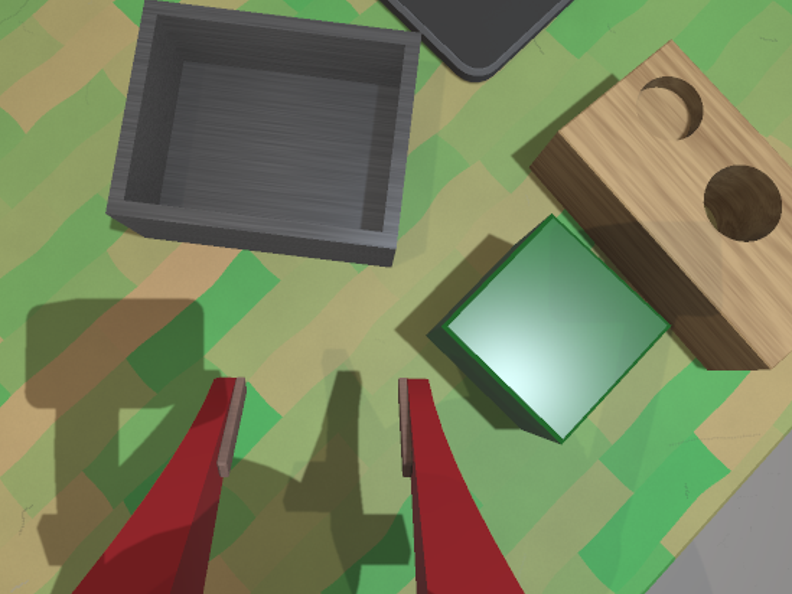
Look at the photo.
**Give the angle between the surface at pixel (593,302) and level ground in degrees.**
0

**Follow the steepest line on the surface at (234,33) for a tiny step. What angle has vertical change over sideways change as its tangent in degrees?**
90

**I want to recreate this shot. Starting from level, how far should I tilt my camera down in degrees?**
83

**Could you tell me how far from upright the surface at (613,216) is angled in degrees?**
0

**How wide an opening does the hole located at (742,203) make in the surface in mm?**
24

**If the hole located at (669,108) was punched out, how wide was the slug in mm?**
21

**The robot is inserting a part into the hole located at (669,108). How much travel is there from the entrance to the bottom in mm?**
8

